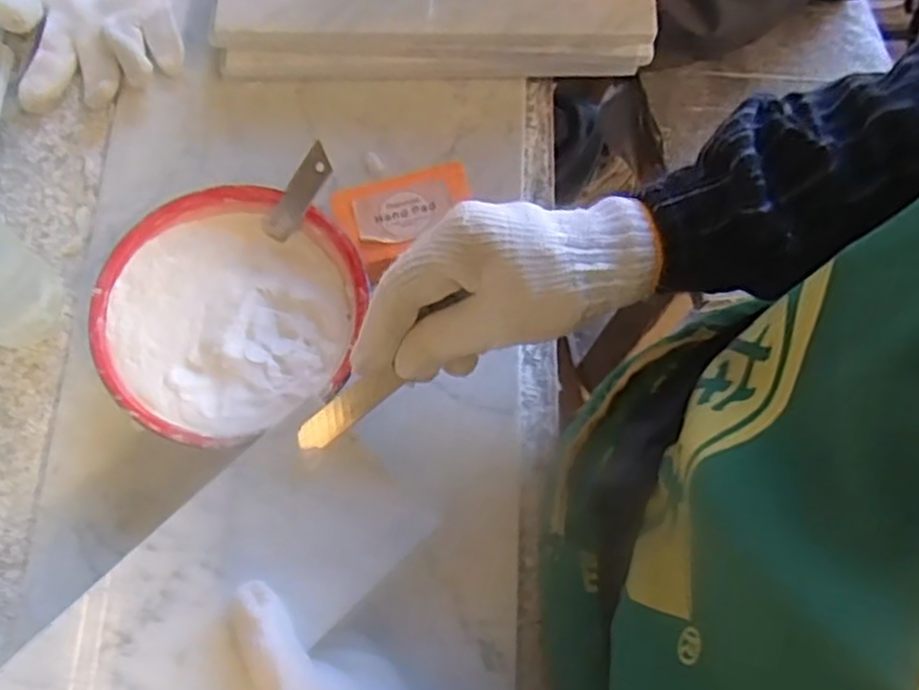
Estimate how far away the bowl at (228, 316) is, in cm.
44.2
